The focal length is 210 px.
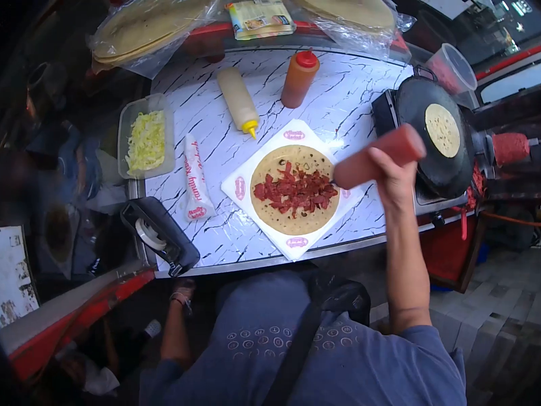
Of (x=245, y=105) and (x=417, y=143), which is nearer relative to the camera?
(x=417, y=143)

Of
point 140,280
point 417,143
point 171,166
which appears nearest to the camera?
point 417,143

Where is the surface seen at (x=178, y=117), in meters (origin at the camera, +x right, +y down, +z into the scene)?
(-0.250, -0.230, 0.487)

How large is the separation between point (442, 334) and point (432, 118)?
1757 millimetres

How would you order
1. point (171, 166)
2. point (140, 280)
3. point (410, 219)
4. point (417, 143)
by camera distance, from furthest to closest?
point (171, 166) → point (140, 280) → point (410, 219) → point (417, 143)

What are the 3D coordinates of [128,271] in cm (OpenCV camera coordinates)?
(-32.9, 14.9, 37.5)

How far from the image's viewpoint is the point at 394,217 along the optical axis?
0.320m

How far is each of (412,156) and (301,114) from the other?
0.334 metres

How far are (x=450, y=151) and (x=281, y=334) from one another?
1.955 ft

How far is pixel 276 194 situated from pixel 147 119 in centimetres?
39.6

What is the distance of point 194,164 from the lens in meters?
0.455

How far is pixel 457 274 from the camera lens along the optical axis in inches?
25.56

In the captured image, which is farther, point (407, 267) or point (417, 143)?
point (407, 267)

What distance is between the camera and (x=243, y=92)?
1.480 feet

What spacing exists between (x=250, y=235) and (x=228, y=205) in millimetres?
89

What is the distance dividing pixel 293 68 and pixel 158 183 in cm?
41.6

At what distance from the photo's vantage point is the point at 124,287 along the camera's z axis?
0.329 metres

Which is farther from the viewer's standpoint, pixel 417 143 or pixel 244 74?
pixel 244 74

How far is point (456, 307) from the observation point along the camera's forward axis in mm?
1019

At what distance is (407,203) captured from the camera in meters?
0.291

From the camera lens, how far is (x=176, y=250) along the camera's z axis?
0.421 meters

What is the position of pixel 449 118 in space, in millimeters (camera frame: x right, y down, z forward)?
(507, -257, 396)

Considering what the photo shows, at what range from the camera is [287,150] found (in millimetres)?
498
